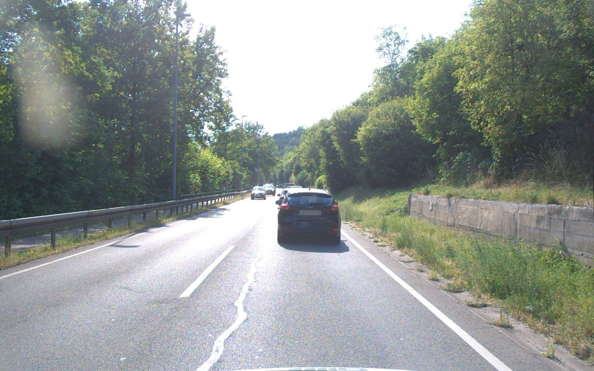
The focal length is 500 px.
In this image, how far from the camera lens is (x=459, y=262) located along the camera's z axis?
8.97 m

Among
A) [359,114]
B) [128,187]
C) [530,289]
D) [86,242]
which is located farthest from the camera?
[359,114]

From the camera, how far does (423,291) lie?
7611mm

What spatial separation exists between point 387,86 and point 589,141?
3249cm

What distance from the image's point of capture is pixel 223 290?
7.34m

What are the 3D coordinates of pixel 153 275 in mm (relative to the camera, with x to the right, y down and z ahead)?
(-2525, 1513, 8482)

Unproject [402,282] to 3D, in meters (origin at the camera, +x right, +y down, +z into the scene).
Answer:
(1.63, 1.55, 8.10)

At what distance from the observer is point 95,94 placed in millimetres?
31302

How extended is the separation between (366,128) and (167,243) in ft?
75.4

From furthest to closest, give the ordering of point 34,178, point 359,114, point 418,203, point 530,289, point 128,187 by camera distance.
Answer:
point 359,114 > point 128,187 > point 418,203 > point 34,178 > point 530,289

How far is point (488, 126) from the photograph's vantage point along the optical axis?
56.1 feet

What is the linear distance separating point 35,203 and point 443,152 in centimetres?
1829

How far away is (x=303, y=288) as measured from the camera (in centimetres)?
754

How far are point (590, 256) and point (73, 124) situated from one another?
1758 centimetres

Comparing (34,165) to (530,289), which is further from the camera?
(34,165)

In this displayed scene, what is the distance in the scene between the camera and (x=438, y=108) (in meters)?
23.9

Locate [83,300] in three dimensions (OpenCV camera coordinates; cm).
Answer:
(-289, 150, 662)

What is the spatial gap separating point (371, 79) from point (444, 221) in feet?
88.8

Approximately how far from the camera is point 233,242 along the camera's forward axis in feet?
44.5

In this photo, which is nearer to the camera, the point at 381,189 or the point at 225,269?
the point at 225,269

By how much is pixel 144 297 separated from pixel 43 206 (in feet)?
44.7

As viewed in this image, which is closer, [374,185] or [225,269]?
[225,269]

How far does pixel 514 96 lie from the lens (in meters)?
14.6
